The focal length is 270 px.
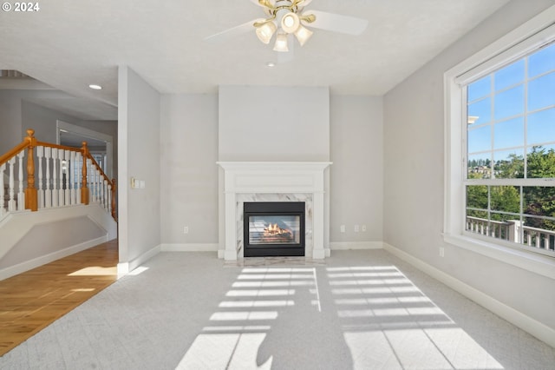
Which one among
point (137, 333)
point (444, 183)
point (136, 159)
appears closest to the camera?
point (137, 333)

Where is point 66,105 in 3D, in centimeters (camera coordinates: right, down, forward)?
(-421, -158, 540)

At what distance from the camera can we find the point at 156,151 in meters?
4.45

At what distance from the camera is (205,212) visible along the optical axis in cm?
466

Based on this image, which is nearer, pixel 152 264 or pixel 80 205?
pixel 152 264

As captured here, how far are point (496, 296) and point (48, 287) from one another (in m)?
4.47

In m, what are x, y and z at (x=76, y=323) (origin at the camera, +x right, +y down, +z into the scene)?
(-1.64, 1.13, 2.21)

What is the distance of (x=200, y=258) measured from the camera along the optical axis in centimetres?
418

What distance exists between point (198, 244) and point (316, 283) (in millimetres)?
2376

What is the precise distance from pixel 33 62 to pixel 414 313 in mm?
5124

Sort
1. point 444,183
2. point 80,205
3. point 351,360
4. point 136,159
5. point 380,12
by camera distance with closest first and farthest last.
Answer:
point 351,360 → point 380,12 → point 444,183 → point 136,159 → point 80,205

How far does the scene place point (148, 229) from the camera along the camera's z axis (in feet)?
13.6

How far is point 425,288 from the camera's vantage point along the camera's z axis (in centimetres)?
292

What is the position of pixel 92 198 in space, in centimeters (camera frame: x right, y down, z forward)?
(-338, 25, 494)

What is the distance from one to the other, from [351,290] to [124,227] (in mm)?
2882

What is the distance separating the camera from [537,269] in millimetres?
2002

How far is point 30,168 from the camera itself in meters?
3.72

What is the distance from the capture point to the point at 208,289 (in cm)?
293

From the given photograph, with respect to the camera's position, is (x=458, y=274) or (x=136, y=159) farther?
(x=136, y=159)

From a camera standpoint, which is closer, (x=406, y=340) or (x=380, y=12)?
(x=406, y=340)

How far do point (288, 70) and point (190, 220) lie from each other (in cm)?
288

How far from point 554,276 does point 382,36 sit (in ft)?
8.27

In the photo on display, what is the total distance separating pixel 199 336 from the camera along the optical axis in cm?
202
